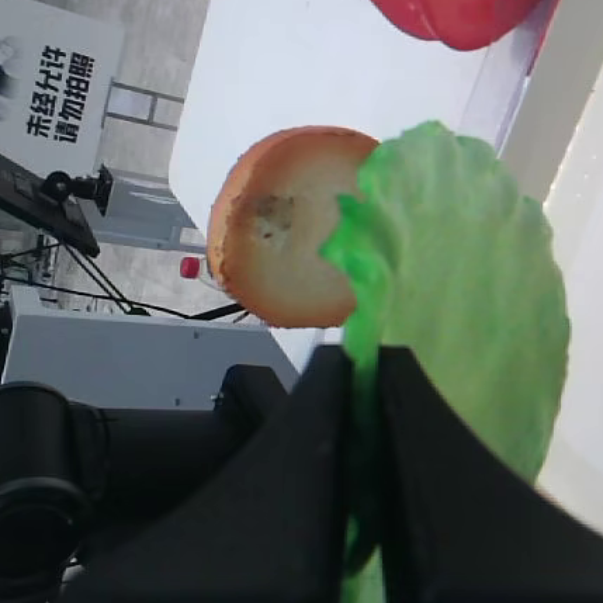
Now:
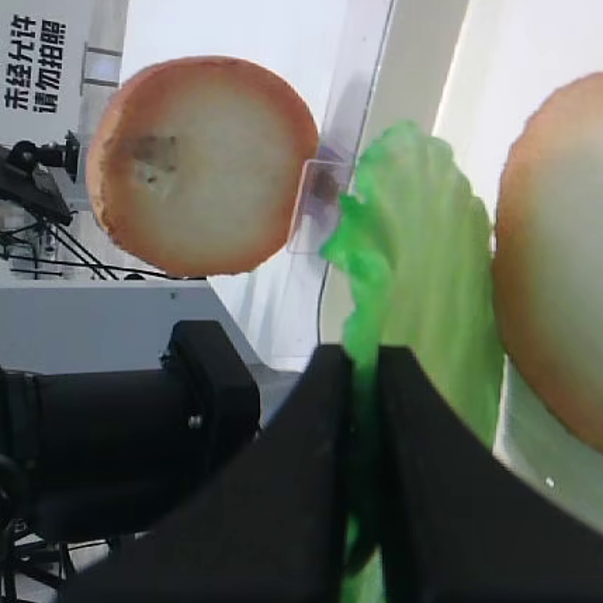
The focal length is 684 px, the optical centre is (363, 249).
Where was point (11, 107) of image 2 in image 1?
[33, 134]
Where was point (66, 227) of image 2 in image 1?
[94, 259]
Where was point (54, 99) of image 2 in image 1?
[75, 129]
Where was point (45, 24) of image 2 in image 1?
[75, 57]
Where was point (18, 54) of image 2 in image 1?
[45, 83]
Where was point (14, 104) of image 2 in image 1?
[36, 131]
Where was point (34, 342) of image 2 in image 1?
[56, 371]
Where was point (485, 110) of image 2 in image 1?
[600, 200]
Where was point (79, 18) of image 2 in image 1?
[108, 54]
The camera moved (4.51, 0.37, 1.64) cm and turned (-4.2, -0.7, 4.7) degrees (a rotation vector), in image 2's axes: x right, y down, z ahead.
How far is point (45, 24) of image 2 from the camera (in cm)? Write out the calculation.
In image 1: (75, 57)
Lens distortion: small
With the camera's turn undone = (75, 57) rotated by (4.2, 0.7, -4.7) degrees = (61, 28)
Shift in x = 61 - 45 = 16 px
Pixels from centre = 61 - 363 = -302 px
Depth = (focal length · move right - pixels from centre · move ahead) / shift = (684 · 4.51 - (-302) · 1.64) / 16 = (3084.84 - (-495.28)) / 16 = 3580.12 / 16 = 223.8 cm
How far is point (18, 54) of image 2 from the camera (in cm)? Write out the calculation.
In image 1: (45, 83)
Lens distortion: small
With the camera's turn undone = (45, 83) rotated by (4.2, 0.7, -4.7) degrees = (34, 57)
Shift in x = 34 - 18 = 16 px
Pixels from centre = 34 - 363 = -329 px
Depth = (focal length · move right - pixels from centre · move ahead) / shift = (684 · 4.51 - (-329) · 1.64) / 16 = (3084.84 - (-539.56)) / 16 = 3624.4 / 16 = 226.5 cm
